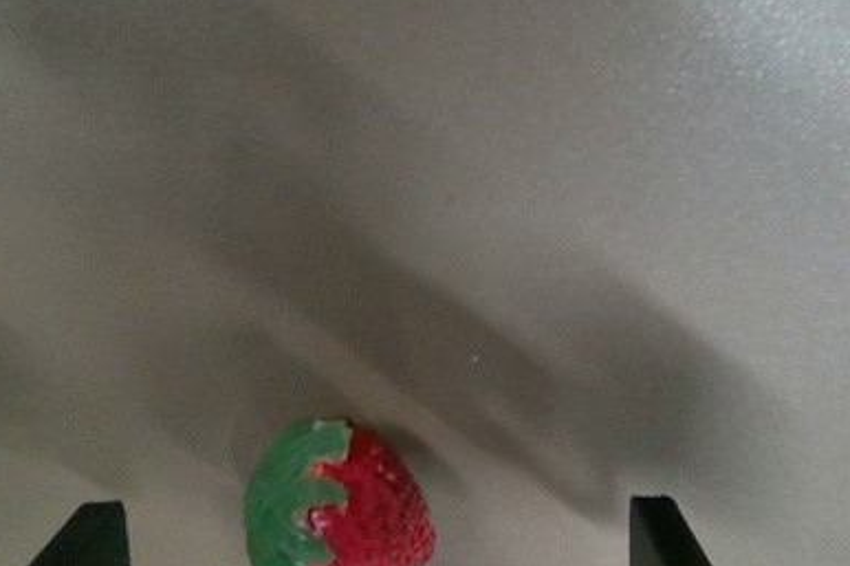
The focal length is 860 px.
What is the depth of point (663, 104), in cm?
13.2
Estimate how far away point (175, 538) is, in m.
0.17
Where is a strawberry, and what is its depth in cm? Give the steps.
Pixel: (335, 509)
Edges: (249, 552), (409, 473)
Span in the image = √((409 − 249)² + (552 − 473)²) = 178 px
True span ≈ 3.1 cm
Depth = focal length × true span / span in the image = 860 × 3.1 / 178 = 15.0 cm
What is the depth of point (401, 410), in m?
0.15
